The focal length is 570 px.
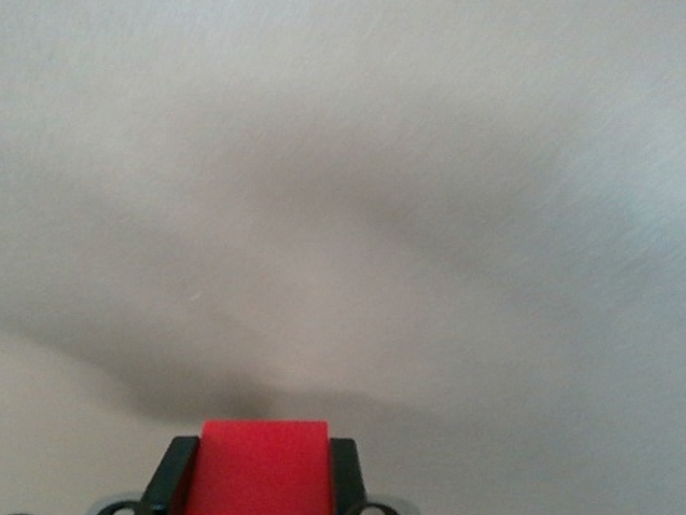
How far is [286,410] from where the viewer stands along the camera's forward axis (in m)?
0.193

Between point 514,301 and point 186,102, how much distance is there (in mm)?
114

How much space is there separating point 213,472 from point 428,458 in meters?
0.093

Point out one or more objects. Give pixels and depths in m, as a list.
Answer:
- red cube [260, 508]: 0.121 m

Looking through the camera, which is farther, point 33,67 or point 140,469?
point 140,469

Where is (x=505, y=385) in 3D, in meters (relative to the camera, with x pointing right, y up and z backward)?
(0.053, -0.042, -0.189)

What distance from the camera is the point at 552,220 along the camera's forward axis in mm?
170

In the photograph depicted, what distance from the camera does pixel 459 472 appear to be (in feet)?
0.655

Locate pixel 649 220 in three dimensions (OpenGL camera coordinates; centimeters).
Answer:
(8.7, 1.0, -17.1)

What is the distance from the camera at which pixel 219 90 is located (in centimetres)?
15.8

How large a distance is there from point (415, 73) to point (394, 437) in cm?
11.8

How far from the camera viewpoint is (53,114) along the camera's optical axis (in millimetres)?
162

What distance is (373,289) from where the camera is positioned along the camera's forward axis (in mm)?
180

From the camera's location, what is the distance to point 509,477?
20.0 centimetres

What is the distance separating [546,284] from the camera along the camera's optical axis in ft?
0.582

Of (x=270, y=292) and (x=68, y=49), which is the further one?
(x=270, y=292)

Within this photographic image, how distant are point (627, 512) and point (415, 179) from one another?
5.52 inches

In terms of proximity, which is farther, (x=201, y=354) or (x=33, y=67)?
(x=201, y=354)
